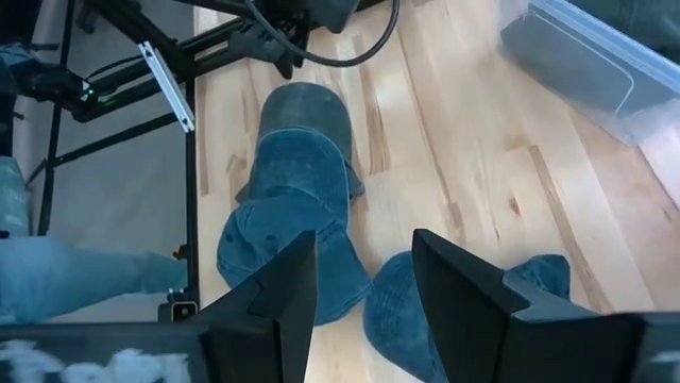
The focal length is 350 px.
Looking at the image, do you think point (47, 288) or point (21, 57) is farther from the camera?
point (47, 288)

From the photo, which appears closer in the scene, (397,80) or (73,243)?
(397,80)

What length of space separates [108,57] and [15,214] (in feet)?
3.47

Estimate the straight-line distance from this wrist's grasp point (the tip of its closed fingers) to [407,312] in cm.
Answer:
28.9

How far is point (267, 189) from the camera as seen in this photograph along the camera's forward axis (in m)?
0.43

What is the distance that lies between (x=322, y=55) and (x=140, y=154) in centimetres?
160.9

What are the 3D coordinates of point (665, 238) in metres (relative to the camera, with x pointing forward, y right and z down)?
(0.352, 0.338, 0.050)

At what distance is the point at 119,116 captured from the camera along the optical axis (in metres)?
1.96

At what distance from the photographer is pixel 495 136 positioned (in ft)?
1.43

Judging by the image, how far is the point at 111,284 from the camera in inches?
35.15

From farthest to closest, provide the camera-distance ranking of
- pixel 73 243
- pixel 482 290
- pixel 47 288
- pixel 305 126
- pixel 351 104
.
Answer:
pixel 73 243, pixel 47 288, pixel 351 104, pixel 305 126, pixel 482 290

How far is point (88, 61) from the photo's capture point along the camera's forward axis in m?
2.22

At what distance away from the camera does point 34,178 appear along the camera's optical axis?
2057mm

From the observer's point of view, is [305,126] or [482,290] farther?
[305,126]

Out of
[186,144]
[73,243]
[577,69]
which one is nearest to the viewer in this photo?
[577,69]

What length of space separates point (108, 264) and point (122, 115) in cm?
138.1

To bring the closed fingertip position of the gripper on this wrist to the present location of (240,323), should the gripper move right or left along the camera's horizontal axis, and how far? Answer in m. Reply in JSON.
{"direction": "left", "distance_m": 0.026}

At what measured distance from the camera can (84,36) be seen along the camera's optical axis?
91.47 inches

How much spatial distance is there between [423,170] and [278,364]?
0.42 meters

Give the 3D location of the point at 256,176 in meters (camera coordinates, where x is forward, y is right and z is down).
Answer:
(0.456, -0.107, -0.019)

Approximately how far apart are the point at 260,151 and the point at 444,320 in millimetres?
404

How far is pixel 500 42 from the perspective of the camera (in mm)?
469

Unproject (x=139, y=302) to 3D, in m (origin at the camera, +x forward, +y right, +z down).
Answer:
(1.405, -0.811, 0.460)

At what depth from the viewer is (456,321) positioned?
0.08m

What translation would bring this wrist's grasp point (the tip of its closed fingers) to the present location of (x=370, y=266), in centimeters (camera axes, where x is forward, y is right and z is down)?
(33.3, 3.1, 7.9)

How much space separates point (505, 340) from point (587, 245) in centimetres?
39.5

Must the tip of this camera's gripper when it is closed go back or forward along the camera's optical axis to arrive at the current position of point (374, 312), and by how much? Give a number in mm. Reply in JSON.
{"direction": "forward", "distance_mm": 277}
